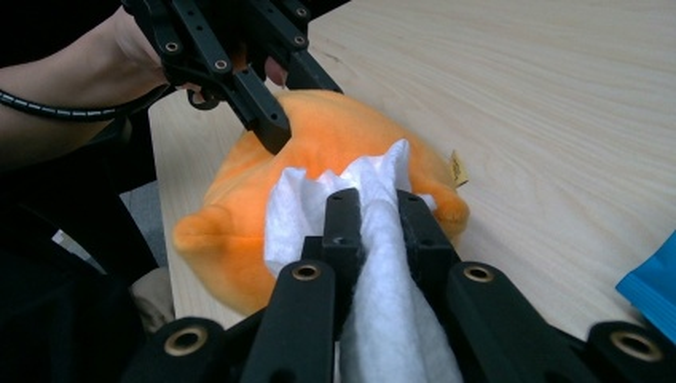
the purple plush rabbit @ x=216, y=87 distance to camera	No purple plush rabbit in view.
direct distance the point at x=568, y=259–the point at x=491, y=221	1.8 inches.
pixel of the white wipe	x=383, y=264
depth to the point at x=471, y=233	8.4 inches.
